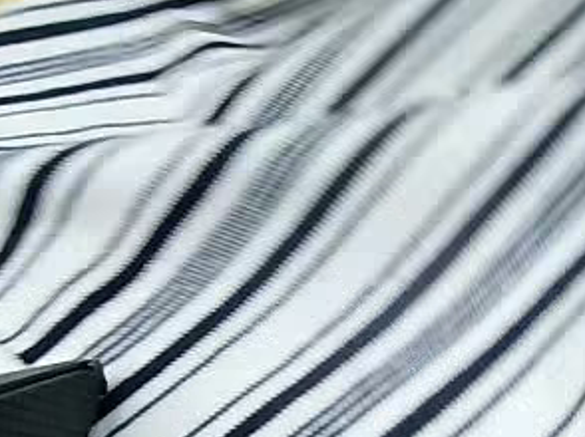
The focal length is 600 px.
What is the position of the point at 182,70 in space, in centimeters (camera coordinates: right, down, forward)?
(-2.6, -3.6, 17.4)

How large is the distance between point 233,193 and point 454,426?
0.058m

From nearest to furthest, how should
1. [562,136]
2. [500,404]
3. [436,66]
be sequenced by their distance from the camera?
[500,404] → [562,136] → [436,66]

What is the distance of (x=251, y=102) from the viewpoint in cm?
16.0

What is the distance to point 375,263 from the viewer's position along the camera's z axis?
10.3cm

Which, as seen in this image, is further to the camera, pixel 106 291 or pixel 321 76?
pixel 321 76

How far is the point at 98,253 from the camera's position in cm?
11.7

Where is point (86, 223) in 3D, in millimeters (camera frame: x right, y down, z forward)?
(-36, 2, 120)

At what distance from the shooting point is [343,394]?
90 millimetres

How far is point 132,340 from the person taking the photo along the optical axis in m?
0.108

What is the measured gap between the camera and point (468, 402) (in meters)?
0.083

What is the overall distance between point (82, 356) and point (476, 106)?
0.082 meters

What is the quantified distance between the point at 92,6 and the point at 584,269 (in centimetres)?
15.7

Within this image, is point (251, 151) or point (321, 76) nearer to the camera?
point (251, 151)

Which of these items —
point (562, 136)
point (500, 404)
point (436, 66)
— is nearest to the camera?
point (500, 404)

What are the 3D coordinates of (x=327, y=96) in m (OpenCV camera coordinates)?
(0.009, -0.029, 0.156)

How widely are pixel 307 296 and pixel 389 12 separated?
97mm

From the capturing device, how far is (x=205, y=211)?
4.50 inches

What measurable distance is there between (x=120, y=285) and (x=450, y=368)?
60 millimetres

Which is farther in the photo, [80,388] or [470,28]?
[470,28]

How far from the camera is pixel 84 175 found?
12.4 centimetres

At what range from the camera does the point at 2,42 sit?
0.635 ft

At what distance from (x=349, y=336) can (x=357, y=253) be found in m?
0.015
